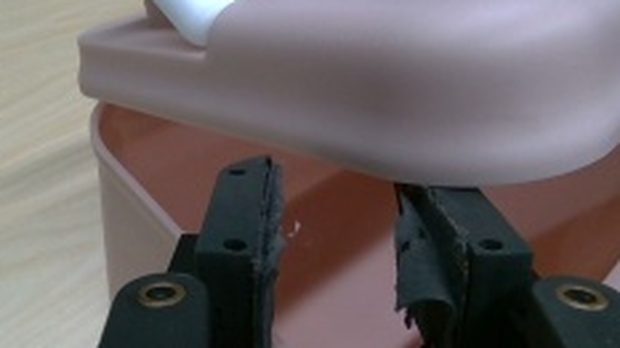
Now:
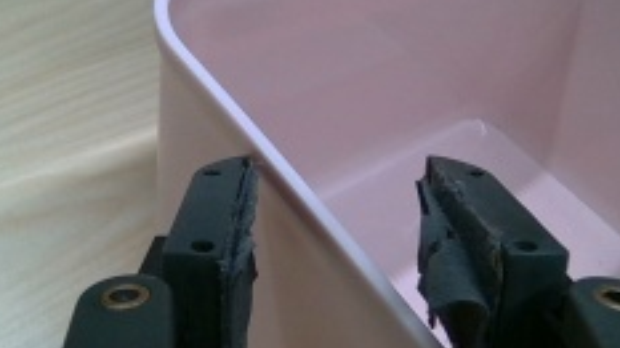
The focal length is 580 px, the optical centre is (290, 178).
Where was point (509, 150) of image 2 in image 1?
hidden
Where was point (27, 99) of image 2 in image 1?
[10, 169]
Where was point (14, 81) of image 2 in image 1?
out of view
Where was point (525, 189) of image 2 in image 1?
hidden
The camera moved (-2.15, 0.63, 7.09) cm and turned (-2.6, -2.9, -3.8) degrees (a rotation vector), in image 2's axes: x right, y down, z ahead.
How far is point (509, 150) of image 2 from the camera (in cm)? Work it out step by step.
In image 1: hidden, so can't triangulate
Depth by eye: about 30.2 cm
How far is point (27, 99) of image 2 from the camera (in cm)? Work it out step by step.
In image 1: (10, 169)
Lens distortion: small
Without the rotation = (10, 169) rotated by (2.6, 2.9, 3.8) degrees = (47, 126)
Shift in y = 126 - 99 = 27 px
Pixels from centre = 126 - 178 = -52 px
Depth = (focal length * move down - pixels from centre * move ahead) / shift = (580 * 0.63 - (-52) * 7.09) / 27 = (365.4 - (-368.68)) / 27 = 734.08 / 27 = 27.2 cm
